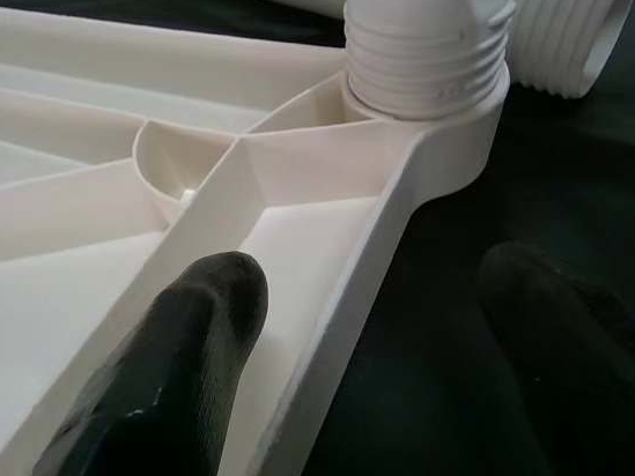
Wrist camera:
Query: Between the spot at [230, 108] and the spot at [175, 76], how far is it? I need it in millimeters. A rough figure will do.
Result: ~31 mm
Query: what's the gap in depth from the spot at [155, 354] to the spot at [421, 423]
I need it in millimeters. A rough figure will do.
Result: The spot at [421, 423] is farther by 59 mm.
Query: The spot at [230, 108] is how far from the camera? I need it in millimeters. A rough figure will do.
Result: Roughly 213 mm from the viewpoint.
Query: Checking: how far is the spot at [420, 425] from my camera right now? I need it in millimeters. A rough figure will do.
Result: The spot at [420, 425] sits about 120 mm away.
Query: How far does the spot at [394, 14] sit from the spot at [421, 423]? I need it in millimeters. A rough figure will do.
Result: I get 109 mm.
